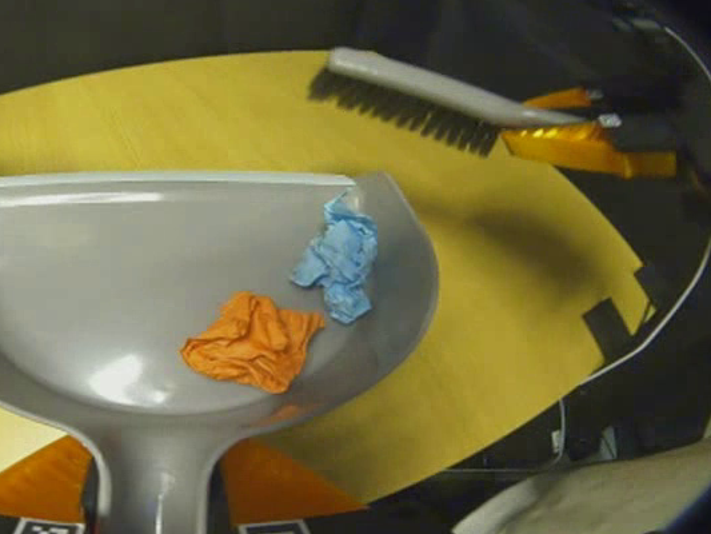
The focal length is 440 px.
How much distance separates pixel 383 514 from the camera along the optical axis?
8.0 cm

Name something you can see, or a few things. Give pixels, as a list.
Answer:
- dustpan (111,264)
- blue scrap (340,252)
- orange scrap (250,342)

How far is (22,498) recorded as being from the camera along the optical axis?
0.060 meters

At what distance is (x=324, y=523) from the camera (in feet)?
0.245

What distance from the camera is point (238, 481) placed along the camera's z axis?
0.313 ft

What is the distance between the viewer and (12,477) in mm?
66
